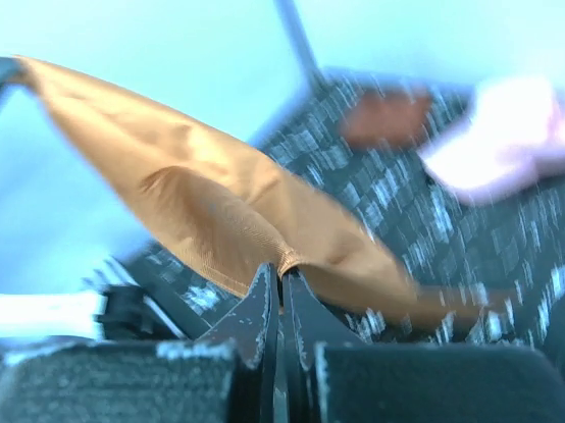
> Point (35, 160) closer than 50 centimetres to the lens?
Nope
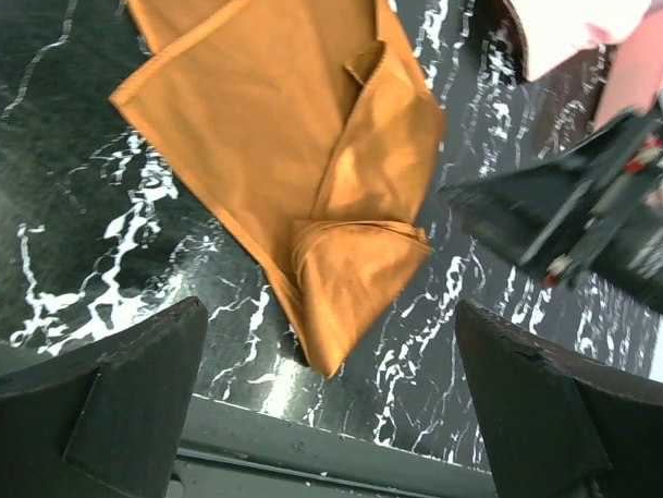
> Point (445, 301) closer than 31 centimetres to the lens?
Nope
